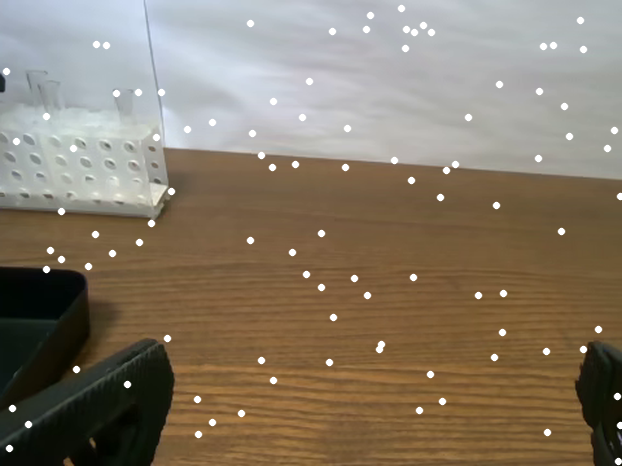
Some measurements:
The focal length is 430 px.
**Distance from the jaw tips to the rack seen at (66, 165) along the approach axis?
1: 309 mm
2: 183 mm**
1

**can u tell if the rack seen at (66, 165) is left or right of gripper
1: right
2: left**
2

